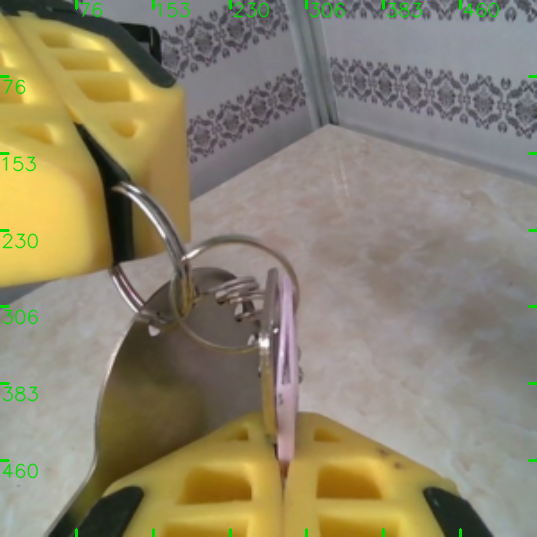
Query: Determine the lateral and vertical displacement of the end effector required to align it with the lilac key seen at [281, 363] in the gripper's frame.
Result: Left by 0.1 centimeters, up by 2.7 centimeters
